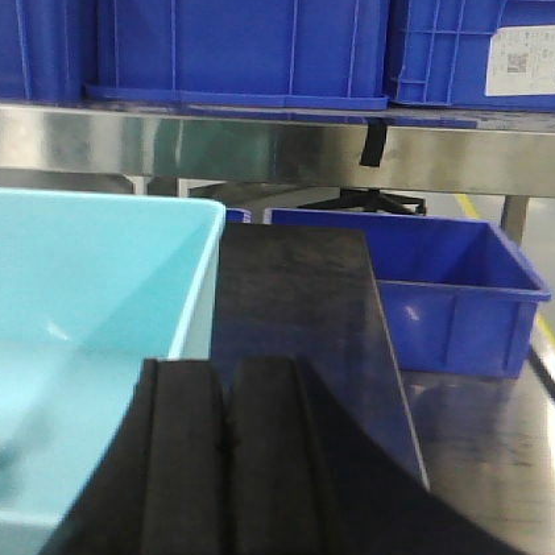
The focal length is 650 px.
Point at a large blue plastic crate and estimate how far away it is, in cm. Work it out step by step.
Position in the image: (244, 23)
Edge pixels: (99, 18), (385, 28)
Size in pixels = sqrt((385 - 99)^2 + (28 - 18)^2) = 286 px
Physical size: about 32.8 cm
Depth = focal length * physical size / size in pixels = 650 * 32.8 / 286 = 74.5 cm
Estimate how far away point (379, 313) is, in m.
0.48
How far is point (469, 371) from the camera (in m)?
1.19
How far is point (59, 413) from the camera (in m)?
0.35
